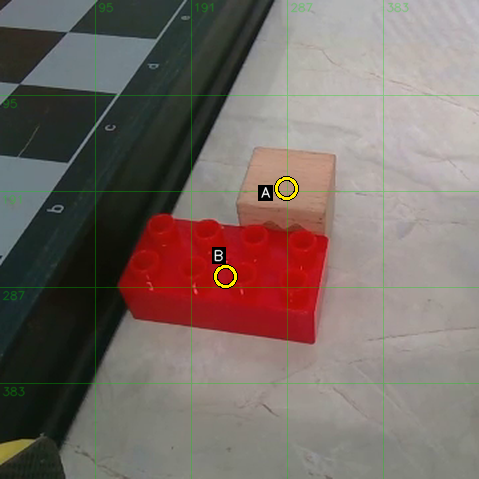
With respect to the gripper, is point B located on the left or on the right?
left
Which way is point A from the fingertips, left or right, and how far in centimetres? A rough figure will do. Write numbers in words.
left one centimetre
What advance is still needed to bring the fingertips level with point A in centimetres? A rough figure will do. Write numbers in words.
ten centimetres
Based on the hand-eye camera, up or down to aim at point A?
up
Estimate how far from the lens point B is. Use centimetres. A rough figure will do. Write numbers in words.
seventeen centimetres
